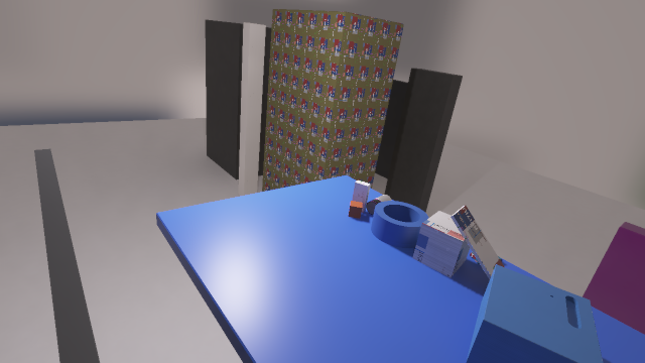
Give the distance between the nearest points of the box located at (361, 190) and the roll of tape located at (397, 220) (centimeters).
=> 4.2 cm
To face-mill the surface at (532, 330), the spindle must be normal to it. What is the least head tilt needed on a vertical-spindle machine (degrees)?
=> 0°
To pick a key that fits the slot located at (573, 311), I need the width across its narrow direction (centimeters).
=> 1.4 cm
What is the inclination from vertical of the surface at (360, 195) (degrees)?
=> 1°
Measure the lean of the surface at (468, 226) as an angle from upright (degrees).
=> 48°
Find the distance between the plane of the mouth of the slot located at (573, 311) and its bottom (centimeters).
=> 0.7 cm
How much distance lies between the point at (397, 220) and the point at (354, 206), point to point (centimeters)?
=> 10.0 cm
